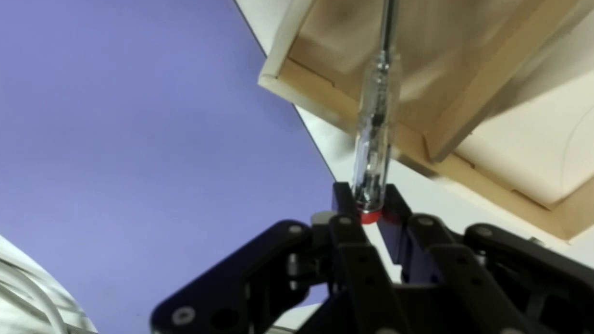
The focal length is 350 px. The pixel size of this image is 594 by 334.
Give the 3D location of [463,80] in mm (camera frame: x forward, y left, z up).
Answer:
(166, -79, 41)

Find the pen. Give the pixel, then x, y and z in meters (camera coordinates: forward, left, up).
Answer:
(377, 112), at (0.143, -0.033, 0.022)

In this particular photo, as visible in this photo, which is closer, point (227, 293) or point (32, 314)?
point (227, 293)

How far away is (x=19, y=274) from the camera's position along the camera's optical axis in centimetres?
30.5

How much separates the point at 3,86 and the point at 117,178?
0.077 meters

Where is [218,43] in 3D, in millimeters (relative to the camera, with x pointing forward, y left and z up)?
(173, 38, 61)

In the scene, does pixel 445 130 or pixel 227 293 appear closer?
pixel 227 293

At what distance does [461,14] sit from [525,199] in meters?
0.110

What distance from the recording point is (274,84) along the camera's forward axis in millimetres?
157

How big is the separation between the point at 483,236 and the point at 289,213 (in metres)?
0.134

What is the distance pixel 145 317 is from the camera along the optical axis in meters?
0.325

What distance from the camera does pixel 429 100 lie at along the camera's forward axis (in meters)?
0.173

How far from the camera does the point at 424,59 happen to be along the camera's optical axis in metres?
0.163

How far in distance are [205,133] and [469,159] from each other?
147 millimetres

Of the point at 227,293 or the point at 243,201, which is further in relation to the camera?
the point at 243,201

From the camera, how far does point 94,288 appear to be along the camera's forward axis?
0.306m

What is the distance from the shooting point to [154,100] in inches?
7.66

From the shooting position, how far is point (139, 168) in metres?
0.224
